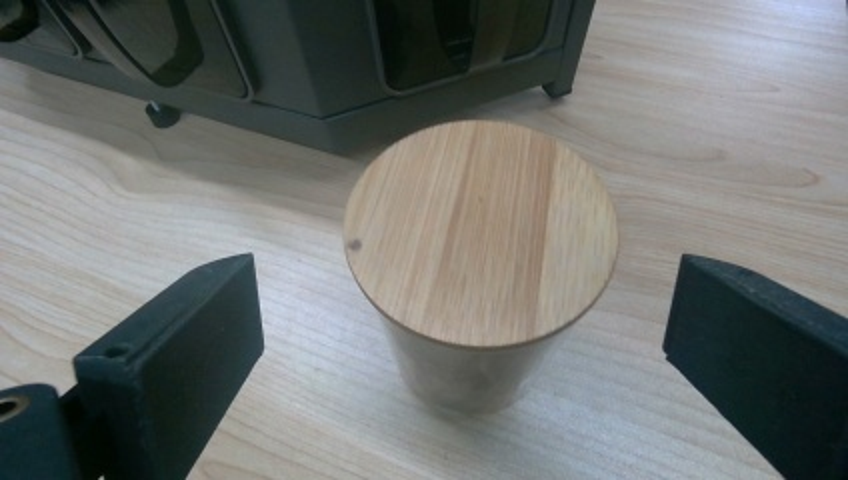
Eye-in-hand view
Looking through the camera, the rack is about 15.6 centimetres away.
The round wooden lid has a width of 5.9 centimetres.
